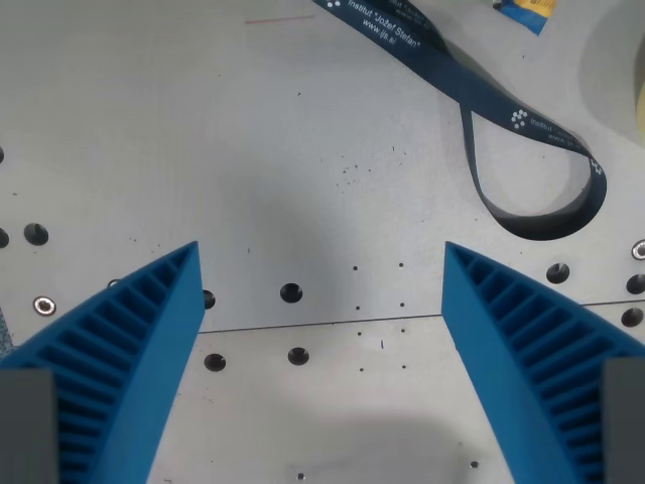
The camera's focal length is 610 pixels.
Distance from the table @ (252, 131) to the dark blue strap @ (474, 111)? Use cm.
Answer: 15.6 centimetres
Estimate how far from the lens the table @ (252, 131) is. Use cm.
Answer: 43.3 centimetres
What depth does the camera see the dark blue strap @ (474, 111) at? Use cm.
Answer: 42.4 centimetres
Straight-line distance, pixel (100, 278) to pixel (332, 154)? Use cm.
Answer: 20.7 centimetres
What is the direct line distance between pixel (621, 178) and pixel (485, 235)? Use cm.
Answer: 10.5 centimetres
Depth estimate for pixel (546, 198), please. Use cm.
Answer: 45.9 centimetres
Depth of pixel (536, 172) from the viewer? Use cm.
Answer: 45.0 centimetres
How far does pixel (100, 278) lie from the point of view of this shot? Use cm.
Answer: 48.1 centimetres
